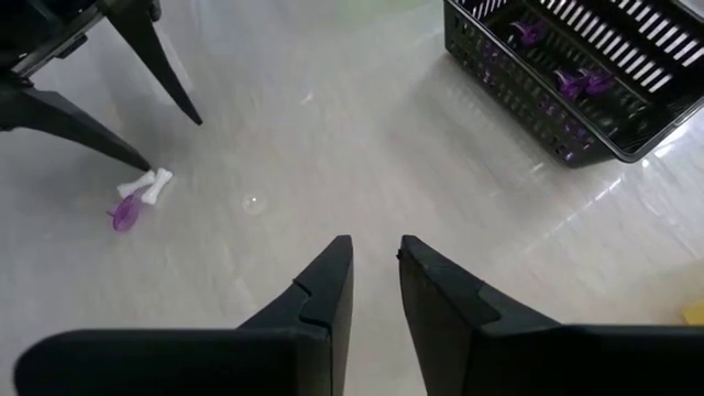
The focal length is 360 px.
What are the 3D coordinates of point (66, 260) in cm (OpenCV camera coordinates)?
(-17.6, 4.1, 22.0)

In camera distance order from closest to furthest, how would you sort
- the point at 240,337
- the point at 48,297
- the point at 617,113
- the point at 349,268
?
the point at 240,337, the point at 349,268, the point at 48,297, the point at 617,113

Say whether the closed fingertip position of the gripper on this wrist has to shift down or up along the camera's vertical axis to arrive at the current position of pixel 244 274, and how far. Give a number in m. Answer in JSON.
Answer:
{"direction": "down", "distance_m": 0.030}

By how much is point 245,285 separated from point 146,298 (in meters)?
0.06

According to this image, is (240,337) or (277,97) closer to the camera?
(240,337)

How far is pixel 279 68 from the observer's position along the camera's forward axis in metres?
0.27

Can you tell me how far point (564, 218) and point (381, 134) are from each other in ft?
0.43

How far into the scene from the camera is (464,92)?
260 millimetres

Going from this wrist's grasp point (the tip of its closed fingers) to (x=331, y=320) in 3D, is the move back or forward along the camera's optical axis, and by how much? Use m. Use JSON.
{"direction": "back", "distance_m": 0.049}

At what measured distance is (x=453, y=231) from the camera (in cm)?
22.5

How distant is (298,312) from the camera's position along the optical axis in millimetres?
62

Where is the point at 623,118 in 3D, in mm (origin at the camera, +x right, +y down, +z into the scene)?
(189, -53, 245)

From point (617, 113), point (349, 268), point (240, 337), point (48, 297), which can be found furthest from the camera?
point (617, 113)

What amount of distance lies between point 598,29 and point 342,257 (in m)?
0.28

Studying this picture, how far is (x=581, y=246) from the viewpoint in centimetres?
22.1

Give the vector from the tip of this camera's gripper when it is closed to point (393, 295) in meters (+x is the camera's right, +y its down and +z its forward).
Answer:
(0.015, 0.041, 0.103)

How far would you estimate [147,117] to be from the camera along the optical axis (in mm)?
255

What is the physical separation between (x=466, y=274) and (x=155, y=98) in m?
0.26

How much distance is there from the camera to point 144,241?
224 millimetres

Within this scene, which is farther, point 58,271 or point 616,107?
point 616,107

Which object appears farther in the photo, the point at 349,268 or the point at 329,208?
the point at 329,208

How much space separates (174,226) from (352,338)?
131 millimetres

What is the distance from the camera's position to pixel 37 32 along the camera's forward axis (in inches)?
7.13

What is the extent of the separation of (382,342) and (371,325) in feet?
0.04

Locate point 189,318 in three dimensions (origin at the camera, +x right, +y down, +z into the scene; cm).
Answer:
(-9.4, 7.3, 20.8)

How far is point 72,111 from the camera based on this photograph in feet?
0.66

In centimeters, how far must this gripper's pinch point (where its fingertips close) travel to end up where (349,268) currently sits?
2.6
